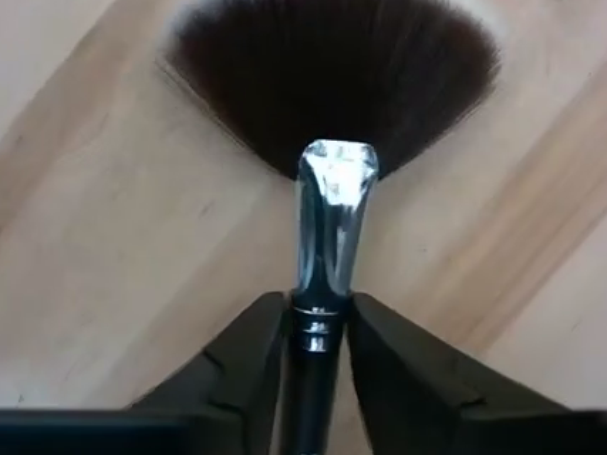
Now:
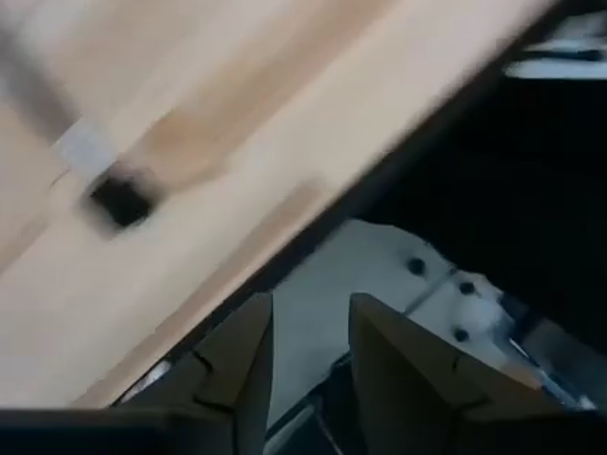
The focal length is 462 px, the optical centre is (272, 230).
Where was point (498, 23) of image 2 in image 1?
out of view
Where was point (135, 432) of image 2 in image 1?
on the gripper
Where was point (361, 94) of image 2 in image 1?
hidden
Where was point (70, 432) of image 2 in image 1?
on the gripper
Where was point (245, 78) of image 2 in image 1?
hidden
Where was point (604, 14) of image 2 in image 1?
out of view
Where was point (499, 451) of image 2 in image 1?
on the gripper
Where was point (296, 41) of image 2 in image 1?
hidden
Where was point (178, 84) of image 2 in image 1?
out of view
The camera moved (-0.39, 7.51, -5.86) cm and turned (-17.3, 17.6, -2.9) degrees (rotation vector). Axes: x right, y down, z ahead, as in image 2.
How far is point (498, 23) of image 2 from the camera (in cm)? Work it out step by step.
Same point in image 1: out of view, so can't triangulate
Depth by eye ≈ 22.9 cm
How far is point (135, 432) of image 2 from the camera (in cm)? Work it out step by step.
Same point in image 1: it moves with the camera, so can't triangulate
Depth by eye ≈ 3.5 cm
